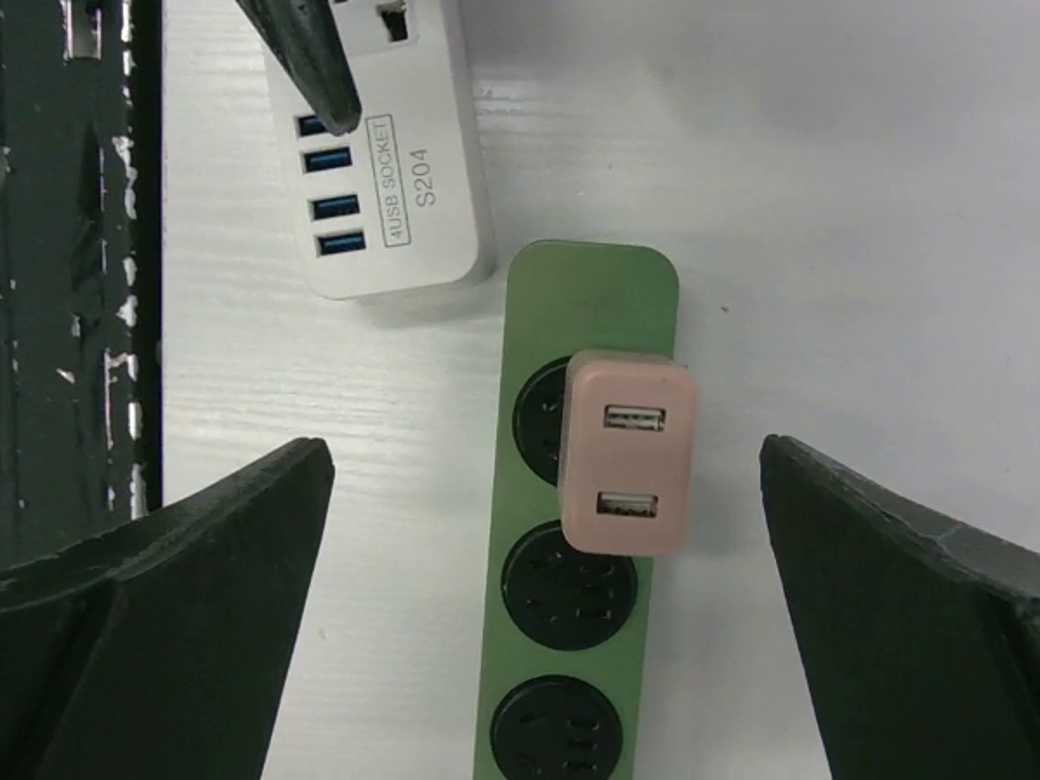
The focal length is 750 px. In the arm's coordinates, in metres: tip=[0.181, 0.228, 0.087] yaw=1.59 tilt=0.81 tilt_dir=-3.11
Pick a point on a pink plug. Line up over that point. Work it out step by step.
Pink plug: pixel (627, 450)
Where the gripper would land: (544, 415)
Error right in the image ≈ 0.018 m
Error up in the image ≈ -0.001 m
Image right, in the arm's axes = (cos(yaw), sin(yaw)) = (cos(1.59), sin(1.59)) = (-0.019, 1.000)
Image up, in the arm's axes = (-sin(yaw), cos(yaw)) = (-1.000, -0.019)
Move = error right × image right + error up × image up = 0.018 × (-0.019, 1.000) + (-0.001) × (-1.000, -0.019) = (0.001, 0.018) m
Goal = tip + move = (0.181, 0.228) + (0.001, 0.018) = (0.182, 0.246) m
Distance to move = √(0.001² + 0.018²) = 0.018 m
Lined up to begin with (within 0.02 m)? 0.018 < 0.02, so yes
